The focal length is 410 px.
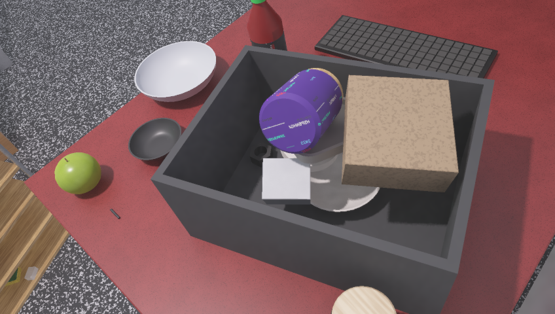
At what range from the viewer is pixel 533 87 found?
30.56 inches

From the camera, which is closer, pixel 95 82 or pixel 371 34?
pixel 371 34

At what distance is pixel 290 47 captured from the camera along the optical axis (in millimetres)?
975

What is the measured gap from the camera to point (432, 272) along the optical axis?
44.3 cm

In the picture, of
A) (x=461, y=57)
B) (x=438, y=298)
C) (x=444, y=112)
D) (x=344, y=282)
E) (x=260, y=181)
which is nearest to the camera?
(x=438, y=298)

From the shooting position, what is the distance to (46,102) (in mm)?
2458

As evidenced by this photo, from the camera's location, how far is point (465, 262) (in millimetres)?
597

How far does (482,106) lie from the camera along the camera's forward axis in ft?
1.811

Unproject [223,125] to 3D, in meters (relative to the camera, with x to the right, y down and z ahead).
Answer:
(-0.091, -0.053, 0.694)

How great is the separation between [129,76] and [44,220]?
3.508 feet

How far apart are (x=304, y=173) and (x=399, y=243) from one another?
0.184m

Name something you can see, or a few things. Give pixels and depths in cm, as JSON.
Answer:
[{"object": "keyboard", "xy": [404, 48], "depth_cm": 88.0}, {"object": "box", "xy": [398, 134], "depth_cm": 52.1}, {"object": "jar", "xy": [301, 110], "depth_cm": 52.8}, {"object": "bowl", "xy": [176, 71], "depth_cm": 98.2}]

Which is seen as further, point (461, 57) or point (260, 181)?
point (461, 57)

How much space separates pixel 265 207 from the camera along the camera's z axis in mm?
511

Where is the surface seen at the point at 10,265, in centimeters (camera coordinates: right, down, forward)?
(-103.5, 42.3, 159.9)

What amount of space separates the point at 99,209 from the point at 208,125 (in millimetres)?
293

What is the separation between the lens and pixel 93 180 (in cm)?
77.1

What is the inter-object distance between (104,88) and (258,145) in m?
1.984
